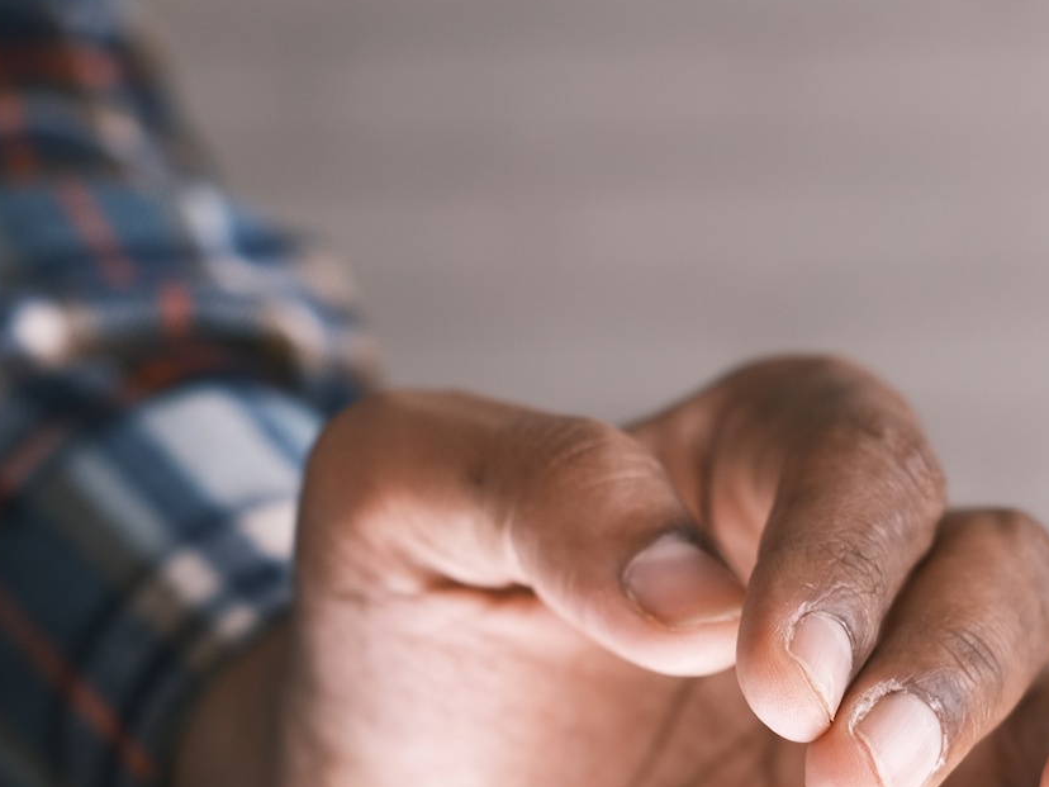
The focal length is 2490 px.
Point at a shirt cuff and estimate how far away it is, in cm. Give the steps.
Location: (107, 600)
Endpoints: (9, 785), (226, 378)
Apparent span = √((226 - 9)² + (785 - 378)²) = 461 px
Physical span ≈ 8.0 cm
Distance = focal length × physical span / apparent span = 2490 × 8.0 / 461 = 43.2 cm
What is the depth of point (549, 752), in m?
0.370
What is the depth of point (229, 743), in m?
0.404
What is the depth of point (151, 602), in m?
0.424
